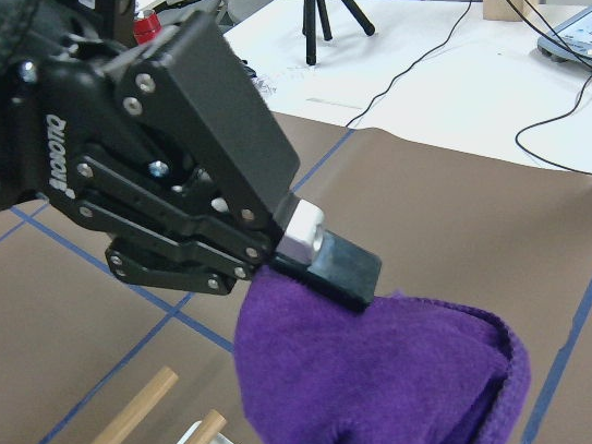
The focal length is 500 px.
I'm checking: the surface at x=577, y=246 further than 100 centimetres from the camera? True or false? false
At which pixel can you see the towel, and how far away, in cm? x=393, y=384, 15.2 centimetres
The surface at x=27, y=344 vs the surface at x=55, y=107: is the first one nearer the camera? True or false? false
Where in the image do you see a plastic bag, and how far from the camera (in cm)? not found
